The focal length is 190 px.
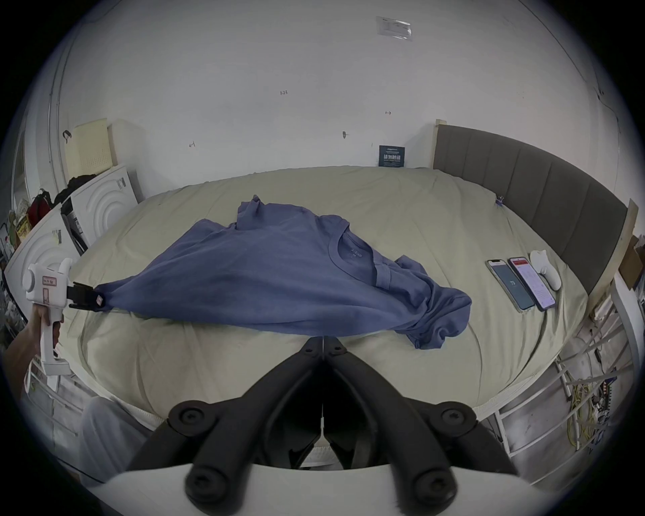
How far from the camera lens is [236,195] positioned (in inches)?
26.23

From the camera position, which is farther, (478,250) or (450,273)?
(478,250)

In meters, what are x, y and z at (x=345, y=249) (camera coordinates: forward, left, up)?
(0.348, -0.041, 0.016)

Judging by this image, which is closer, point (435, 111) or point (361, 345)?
point (361, 345)

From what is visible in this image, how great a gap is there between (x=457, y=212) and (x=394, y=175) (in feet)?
1.311

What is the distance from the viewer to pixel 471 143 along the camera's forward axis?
0.616m

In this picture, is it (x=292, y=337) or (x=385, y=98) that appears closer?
(x=292, y=337)

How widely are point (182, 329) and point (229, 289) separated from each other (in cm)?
10.7

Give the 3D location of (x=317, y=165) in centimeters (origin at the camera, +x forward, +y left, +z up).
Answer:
(108.9, 2.9, 57.3)

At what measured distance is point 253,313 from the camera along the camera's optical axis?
0.774 ft

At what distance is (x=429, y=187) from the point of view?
0.649 meters

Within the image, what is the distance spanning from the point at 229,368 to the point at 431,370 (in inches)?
9.74

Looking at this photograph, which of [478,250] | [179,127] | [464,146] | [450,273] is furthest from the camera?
[179,127]

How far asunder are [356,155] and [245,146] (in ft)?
2.242

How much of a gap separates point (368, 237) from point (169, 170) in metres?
1.461

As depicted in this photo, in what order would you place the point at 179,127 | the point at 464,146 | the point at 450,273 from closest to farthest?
the point at 450,273 → the point at 464,146 → the point at 179,127

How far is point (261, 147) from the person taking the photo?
3.256 feet

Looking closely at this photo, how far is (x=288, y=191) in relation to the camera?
65.1cm

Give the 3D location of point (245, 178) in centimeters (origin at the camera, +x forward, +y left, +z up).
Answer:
(87.4, 39.4, 40.9)

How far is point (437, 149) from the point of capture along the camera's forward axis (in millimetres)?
904

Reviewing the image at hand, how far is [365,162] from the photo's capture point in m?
1.085

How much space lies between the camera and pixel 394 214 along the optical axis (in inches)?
18.86

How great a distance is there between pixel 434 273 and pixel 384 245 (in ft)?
0.384
